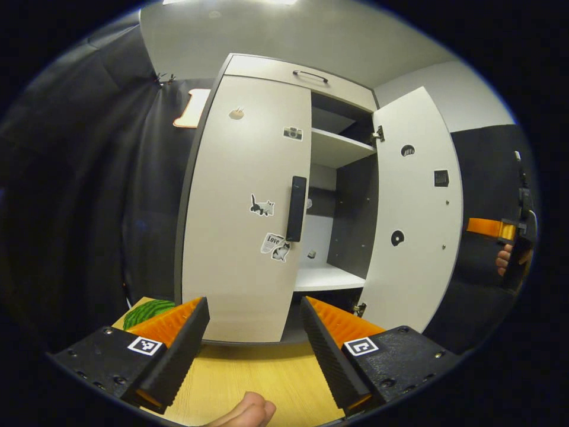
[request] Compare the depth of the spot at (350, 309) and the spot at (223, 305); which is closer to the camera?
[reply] spot at (223, 305)
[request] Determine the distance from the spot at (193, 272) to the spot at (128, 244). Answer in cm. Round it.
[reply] 56
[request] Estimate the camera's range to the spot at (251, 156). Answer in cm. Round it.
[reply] 38
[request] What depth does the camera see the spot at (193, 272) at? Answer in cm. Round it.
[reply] 34
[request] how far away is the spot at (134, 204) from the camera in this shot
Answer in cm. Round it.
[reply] 63
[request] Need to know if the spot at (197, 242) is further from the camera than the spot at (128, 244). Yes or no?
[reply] no
